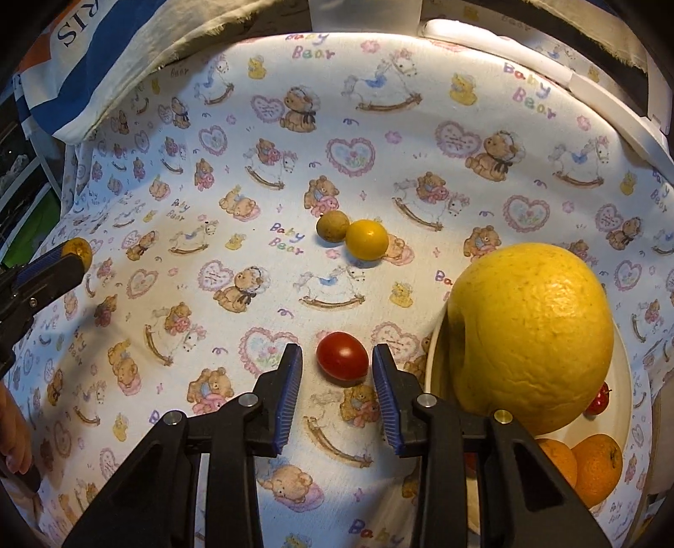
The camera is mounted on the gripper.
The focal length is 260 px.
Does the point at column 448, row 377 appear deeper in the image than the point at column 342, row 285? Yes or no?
no

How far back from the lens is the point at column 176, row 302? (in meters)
Approximately 0.161m.

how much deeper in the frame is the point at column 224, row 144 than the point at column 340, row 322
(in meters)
by 0.036m

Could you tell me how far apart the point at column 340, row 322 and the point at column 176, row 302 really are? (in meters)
Somewhere around 0.118m.

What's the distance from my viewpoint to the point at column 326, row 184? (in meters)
0.191m.

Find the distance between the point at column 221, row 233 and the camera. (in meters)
It's roughly 0.199m from the lens.

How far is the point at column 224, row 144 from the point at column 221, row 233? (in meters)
It's about 0.083m.

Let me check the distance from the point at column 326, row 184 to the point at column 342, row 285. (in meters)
I'd say 0.082m.

